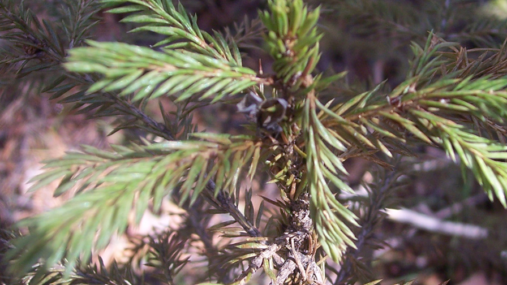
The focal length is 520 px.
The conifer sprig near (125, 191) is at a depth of 6.4 inches.
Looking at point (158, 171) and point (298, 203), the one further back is point (298, 203).
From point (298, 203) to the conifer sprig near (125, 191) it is 3.0 inches.
